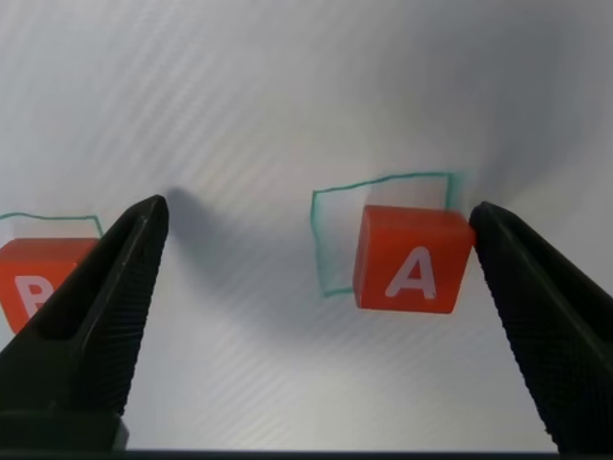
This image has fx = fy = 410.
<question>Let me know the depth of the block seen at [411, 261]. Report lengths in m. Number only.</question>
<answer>0.122</answer>
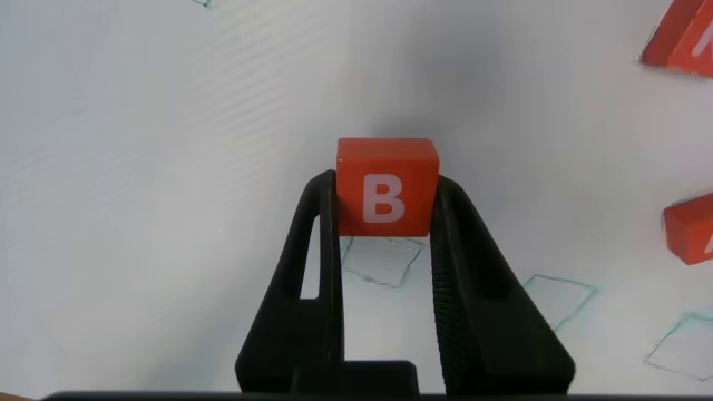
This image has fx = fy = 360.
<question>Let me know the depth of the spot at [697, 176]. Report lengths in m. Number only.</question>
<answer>0.180</answer>
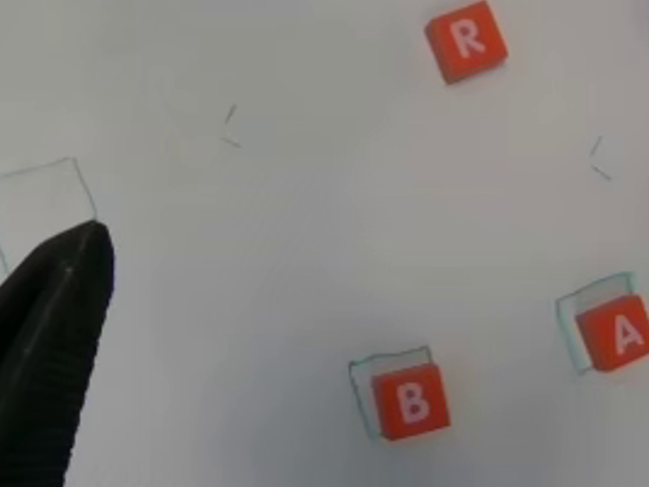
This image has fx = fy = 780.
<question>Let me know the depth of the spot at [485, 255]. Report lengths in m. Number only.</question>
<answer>0.384</answer>
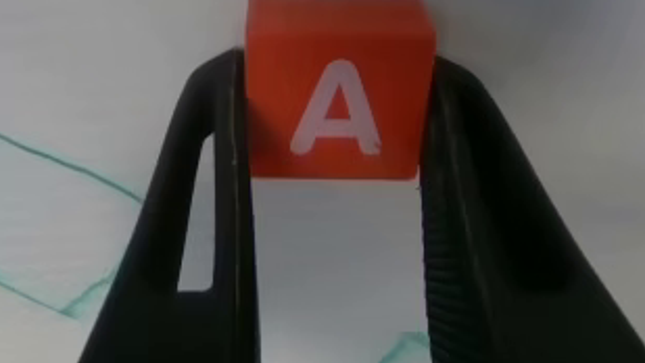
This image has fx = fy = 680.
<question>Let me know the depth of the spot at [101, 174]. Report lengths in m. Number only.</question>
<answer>0.131</answer>
